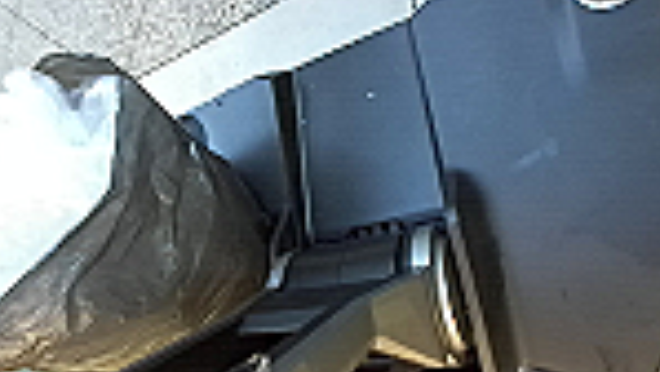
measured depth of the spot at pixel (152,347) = 14 inches
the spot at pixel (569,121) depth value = 14 inches
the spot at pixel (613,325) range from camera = 13 inches
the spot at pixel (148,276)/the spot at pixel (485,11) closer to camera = The spot at pixel (148,276)
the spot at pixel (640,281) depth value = 13 inches
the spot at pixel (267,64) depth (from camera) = 32 inches
